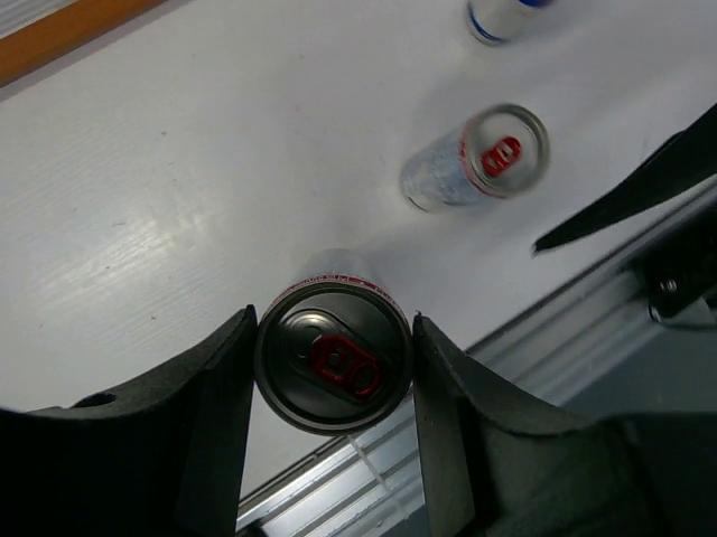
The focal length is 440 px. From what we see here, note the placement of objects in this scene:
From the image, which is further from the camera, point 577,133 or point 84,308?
point 577,133

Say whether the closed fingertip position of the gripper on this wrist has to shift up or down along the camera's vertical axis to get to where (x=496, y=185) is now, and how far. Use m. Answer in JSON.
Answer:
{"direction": "up", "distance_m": 0.066}

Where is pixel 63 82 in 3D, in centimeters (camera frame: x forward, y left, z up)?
(31.9, 21.6, 13.9)

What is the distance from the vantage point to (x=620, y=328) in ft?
1.365

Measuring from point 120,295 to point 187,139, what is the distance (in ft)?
0.431

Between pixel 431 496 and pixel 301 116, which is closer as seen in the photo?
pixel 431 496

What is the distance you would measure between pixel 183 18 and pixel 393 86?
171 millimetres

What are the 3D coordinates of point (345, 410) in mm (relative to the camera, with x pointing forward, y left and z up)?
(141, 4, -45)

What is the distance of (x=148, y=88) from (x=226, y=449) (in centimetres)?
31.5

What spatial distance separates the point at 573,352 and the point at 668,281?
4.38 inches

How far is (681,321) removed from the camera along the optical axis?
1.410 ft

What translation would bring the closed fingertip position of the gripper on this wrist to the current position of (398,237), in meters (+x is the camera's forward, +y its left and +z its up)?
(0.223, -0.041, 0.046)

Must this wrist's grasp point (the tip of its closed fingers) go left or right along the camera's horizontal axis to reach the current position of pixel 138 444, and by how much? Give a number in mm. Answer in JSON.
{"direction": "left", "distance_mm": 26}

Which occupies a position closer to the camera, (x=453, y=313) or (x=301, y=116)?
(x=301, y=116)

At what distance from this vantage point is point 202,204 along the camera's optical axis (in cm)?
34.2

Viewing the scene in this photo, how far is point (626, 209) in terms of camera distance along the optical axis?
14.5 cm

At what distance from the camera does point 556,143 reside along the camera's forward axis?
393 millimetres

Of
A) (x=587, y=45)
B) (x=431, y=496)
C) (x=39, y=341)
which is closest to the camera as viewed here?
(x=431, y=496)

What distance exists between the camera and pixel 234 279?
0.350 m

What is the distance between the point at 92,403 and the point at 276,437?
312 millimetres

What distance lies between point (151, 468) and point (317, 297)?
0.257 feet

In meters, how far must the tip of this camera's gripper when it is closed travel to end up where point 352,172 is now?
0.234

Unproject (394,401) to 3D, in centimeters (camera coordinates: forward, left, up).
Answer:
(14.1, -1.2, -4.2)

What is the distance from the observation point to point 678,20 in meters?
0.409

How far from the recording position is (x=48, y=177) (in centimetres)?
32.1

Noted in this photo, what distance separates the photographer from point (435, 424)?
101mm

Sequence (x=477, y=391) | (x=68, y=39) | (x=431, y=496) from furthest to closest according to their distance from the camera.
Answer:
(x=68, y=39), (x=431, y=496), (x=477, y=391)
